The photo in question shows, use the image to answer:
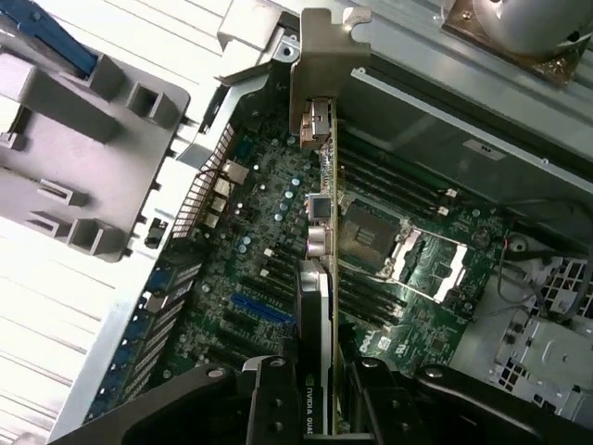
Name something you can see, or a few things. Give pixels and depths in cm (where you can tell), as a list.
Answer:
- green motherboard (269, 233): 38.8 cm
- bracket (323, 55)
- gpu (318, 305): 13.4 cm

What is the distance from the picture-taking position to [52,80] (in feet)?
0.912

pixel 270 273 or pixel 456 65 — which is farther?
pixel 456 65

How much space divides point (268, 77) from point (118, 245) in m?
0.256

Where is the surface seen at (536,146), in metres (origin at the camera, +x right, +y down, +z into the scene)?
(0.163, -0.055, 0.245)

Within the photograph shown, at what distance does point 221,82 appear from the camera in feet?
0.822

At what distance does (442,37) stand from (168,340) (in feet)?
1.500

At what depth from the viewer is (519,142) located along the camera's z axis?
0.245m

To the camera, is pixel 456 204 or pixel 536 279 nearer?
pixel 456 204

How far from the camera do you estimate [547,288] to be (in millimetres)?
396

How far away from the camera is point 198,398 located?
89mm

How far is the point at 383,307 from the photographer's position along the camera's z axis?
15.33 inches

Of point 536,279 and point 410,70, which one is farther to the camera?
point 536,279

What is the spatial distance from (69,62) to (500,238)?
464 mm

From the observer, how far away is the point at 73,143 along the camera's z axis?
397mm

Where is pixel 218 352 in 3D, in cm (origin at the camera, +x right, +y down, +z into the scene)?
(-8.2, 13.3, 38.6)

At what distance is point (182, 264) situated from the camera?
0.295m

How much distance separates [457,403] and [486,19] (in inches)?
17.71
